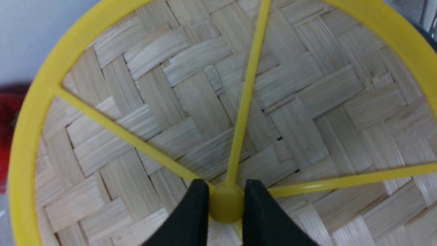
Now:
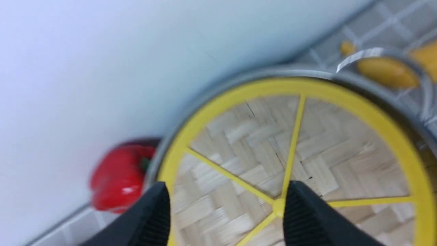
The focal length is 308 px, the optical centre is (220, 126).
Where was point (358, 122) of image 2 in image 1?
[365, 33]
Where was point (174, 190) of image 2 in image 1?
[38, 165]
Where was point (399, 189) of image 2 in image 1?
[428, 150]
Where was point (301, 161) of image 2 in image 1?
[263, 109]
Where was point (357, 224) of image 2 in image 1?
[358, 217]
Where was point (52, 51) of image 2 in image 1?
out of view
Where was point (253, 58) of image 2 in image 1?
out of view
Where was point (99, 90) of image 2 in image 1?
out of view
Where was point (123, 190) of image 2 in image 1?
out of view
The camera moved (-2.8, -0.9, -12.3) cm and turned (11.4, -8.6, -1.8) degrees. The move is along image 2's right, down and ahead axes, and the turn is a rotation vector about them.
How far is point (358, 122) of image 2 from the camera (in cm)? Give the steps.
Match in image 1: (365, 33)
Lens distortion: small
Without the rotation = (365, 33) rotated by (-11.4, 8.6, 1.8) degrees = (421, 97)
Parallax in x = 421 − 358 = 63 px
Pixels from centre = 421 − 220 = 201 px
Depth = (focal length × move right − pixels from centre × move ahead) ÷ parallax = (308 × (-2.8) − 201 × (-12.3)) ÷ 63 = (-862.4 − (-2472.3)) ÷ 63 = 1609.9 ÷ 63 = 25.6 cm
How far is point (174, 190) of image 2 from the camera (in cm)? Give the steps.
Match in image 1: (38, 165)
Lens distortion: small
Without the rotation = (38, 165) rotated by (-11.4, 8.6, 1.8) degrees = (88, 219)
Parallax in x = 88 − 174 = -86 px
Pixels from centre = 88 − 220 = -132 px
Depth = (focal length × move right − pixels from centre × move ahead) ÷ parallax = (308 × (-2.8) − (-132) × (-12.3)) ÷ (-86) = (-862.4 − 1623.6) ÷ (-86) = -2486 ÷ (-86) = 28.9 cm
